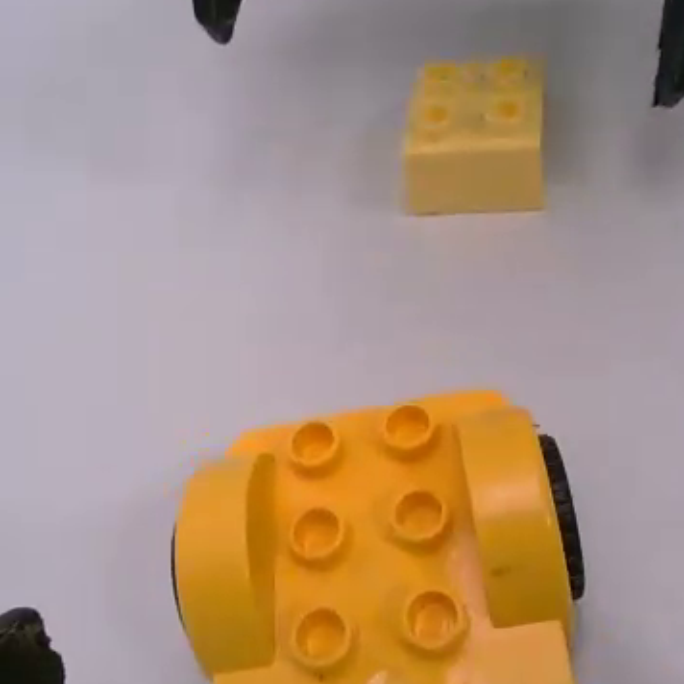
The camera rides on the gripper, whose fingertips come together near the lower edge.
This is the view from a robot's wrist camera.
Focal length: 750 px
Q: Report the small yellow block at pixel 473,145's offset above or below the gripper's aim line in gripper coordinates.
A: up: 46 mm
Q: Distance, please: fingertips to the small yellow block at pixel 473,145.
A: 117 mm
